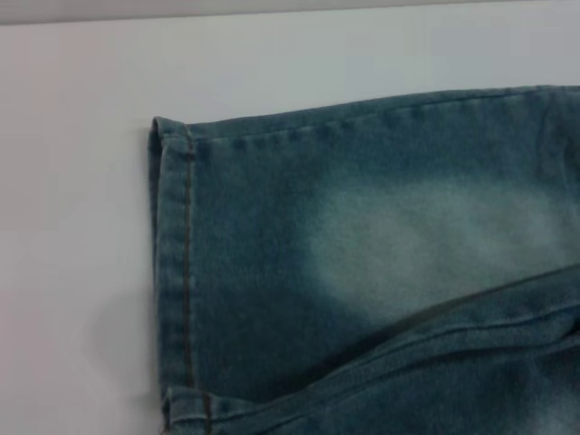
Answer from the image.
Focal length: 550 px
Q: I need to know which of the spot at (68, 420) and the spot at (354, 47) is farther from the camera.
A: spot at (354, 47)
